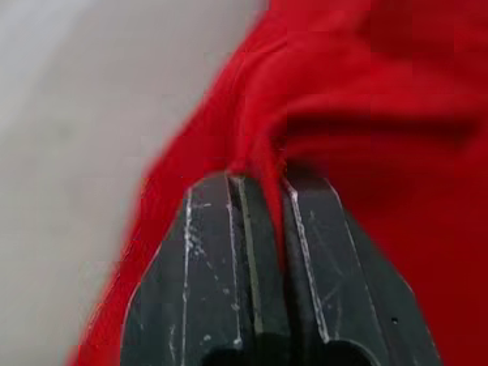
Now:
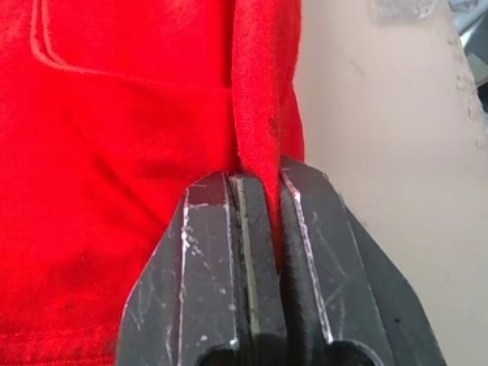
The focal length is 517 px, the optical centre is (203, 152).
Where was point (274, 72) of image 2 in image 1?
moved
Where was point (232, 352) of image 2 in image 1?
on the gripper
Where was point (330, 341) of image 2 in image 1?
on the gripper
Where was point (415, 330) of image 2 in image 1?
on the gripper
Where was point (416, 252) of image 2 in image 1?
out of view
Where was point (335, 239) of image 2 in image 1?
on the gripper
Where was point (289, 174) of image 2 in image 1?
on the gripper
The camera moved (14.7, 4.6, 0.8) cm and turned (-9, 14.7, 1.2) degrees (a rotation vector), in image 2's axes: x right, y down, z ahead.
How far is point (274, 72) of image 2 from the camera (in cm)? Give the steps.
In image 1: it moved, so can't triangulate
Depth ≈ 10.0 cm
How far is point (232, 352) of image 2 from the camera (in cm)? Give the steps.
In image 1: it moves with the camera, so can't triangulate
Depth ≈ 5.5 cm
